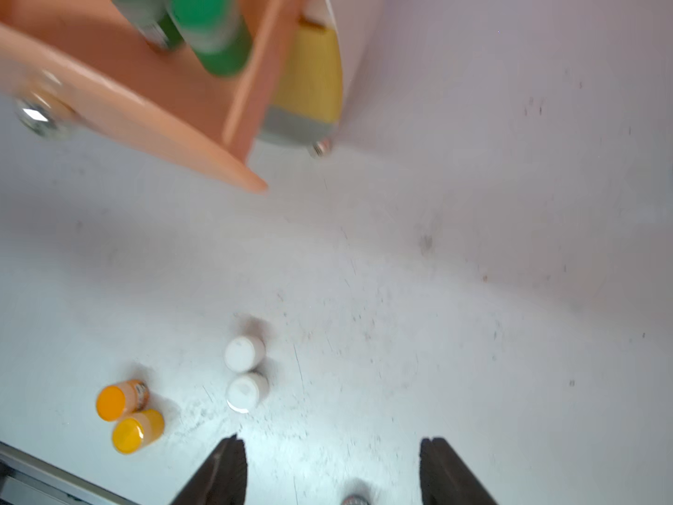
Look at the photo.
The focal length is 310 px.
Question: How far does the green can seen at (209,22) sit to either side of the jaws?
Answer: Left: 6.6cm

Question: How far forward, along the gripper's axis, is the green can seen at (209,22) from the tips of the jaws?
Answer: 13.0cm

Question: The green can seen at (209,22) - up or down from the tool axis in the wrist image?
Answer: Up

